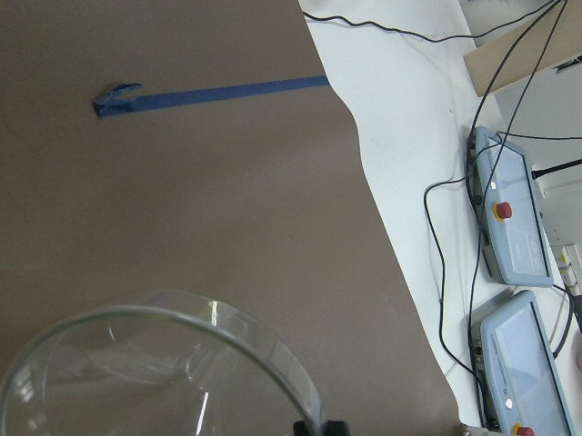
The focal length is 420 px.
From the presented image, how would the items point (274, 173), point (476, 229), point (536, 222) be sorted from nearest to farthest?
point (274, 173) < point (476, 229) < point (536, 222)

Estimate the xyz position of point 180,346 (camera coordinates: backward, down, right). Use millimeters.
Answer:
(-243, 73, -64)

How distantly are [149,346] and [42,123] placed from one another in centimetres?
13.6

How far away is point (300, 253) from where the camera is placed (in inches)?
13.12

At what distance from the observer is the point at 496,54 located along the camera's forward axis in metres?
0.821

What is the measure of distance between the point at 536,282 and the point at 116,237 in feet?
2.584

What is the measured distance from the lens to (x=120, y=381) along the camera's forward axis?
8.85 inches

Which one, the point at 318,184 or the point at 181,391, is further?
the point at 318,184

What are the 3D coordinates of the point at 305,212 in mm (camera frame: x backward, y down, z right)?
(-347, -7, 11)

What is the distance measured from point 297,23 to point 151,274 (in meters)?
0.272

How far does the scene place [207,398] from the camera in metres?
0.250

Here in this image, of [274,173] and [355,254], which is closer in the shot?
[274,173]

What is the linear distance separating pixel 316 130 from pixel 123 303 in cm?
22.3

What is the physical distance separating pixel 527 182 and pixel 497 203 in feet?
0.586

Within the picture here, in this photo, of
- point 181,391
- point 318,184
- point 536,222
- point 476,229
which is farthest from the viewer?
point 536,222

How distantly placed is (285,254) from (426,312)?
35.7 centimetres

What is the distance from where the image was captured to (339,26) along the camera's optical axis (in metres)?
0.607

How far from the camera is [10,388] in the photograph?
7.75 inches

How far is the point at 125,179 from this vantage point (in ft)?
0.838

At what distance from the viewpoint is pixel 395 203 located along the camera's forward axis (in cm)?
60.6

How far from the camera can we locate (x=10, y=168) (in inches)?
8.55

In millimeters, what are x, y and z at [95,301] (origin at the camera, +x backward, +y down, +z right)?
(-230, 44, -106)

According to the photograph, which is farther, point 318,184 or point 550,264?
point 550,264
